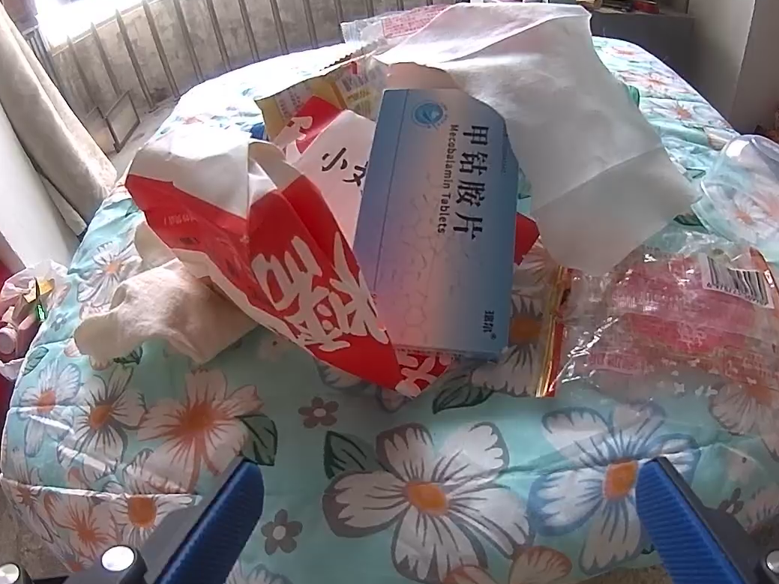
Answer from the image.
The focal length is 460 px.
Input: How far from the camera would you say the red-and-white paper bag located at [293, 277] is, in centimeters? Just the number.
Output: 14.8
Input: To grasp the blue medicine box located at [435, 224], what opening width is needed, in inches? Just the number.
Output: 2.7
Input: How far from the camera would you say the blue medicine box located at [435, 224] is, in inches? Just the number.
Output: 7.7
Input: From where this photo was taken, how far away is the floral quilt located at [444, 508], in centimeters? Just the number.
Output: 16.4
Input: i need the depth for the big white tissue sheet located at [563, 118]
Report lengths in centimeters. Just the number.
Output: 21.4
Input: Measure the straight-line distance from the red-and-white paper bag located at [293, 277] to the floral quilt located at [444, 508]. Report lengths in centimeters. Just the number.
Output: 9.9
